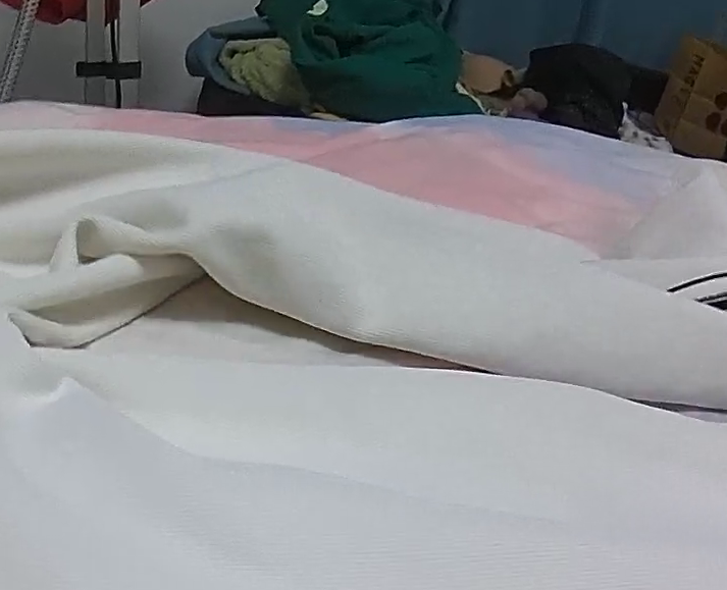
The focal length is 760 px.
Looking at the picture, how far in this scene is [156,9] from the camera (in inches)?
67.75

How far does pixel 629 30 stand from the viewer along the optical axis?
75.87 inches

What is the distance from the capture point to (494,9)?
185.7cm

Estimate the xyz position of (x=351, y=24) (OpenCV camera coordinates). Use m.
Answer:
(-0.006, -0.547, 1.486)

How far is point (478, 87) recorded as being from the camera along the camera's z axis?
174.9 centimetres

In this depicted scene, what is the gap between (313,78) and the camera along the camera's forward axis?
142.7 centimetres

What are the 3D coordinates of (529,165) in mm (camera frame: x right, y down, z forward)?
(139, -109, 622)

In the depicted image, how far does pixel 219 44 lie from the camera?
1610 millimetres

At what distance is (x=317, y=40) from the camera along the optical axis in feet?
4.79

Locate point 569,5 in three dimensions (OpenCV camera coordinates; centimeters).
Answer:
(56.6, -77.6, 188.8)

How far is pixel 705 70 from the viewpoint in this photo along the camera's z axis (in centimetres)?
177.9

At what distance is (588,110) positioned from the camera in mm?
1524
